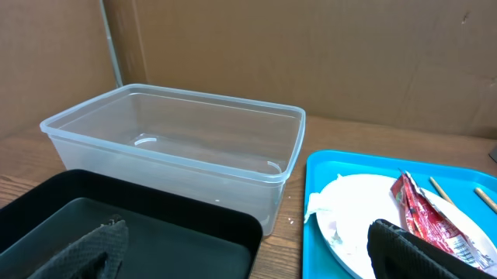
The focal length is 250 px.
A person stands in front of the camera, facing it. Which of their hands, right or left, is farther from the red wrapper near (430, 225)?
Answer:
Right.
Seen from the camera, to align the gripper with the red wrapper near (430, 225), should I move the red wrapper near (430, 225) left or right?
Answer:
Left.
